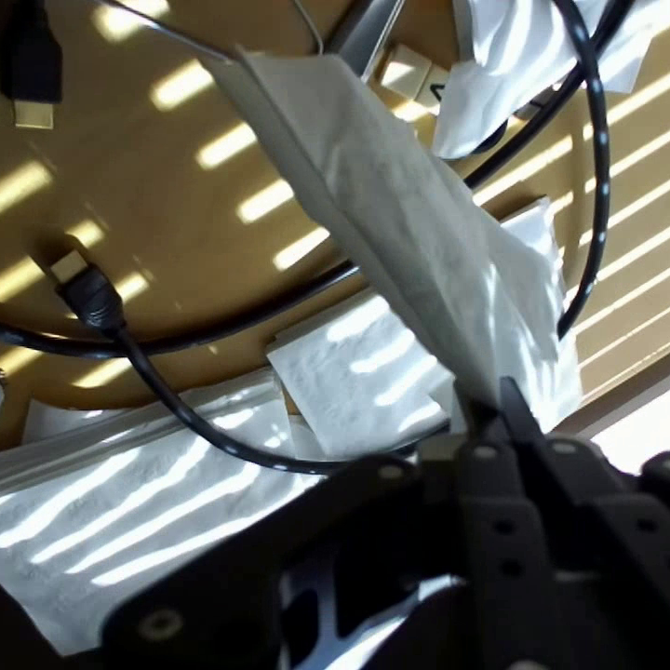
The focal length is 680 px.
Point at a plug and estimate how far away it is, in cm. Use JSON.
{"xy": [33, 59], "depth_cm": 23.2}
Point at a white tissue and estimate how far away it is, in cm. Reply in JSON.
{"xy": [521, 47], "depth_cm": 28.5}
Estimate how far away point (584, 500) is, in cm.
10.8
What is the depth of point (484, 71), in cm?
28.6
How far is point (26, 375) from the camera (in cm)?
30.4
